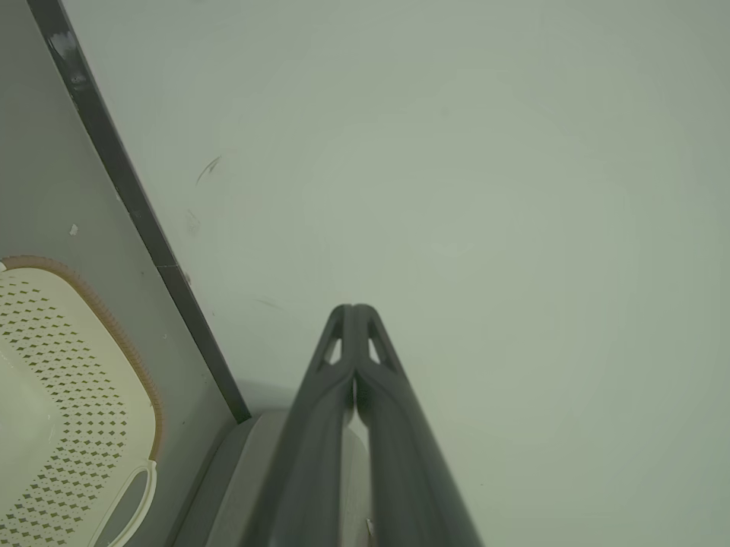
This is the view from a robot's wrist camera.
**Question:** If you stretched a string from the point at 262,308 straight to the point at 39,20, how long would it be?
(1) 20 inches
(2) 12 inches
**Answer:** 1

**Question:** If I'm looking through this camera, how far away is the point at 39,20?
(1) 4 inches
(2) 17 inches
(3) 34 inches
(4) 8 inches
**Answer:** 2

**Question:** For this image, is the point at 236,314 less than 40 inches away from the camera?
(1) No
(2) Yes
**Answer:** 2

